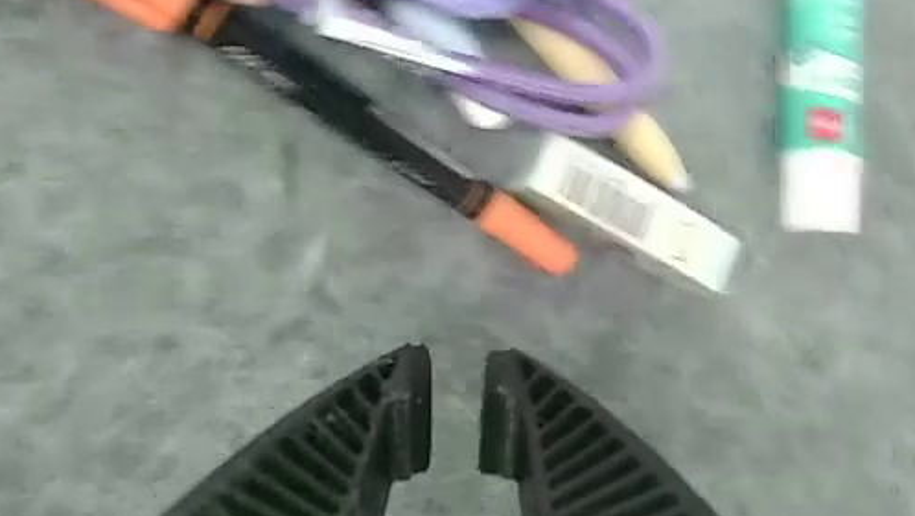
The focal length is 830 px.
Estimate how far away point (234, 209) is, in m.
0.177
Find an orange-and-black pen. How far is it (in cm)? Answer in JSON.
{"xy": [151, 0], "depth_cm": 16.6}
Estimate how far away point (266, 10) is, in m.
0.183
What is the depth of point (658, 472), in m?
0.100
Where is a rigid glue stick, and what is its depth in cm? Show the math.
Location: (822, 89)
Edge pixels: (783, 82), (862, 83)
Apparent size = sqrt((862 - 783)^2 + (83 - 82)^2) = 79 px
Real size: about 2.1 cm
Distance = focal length * real size / apparent size = 830 * 2.1 / 79 = 22.1 cm
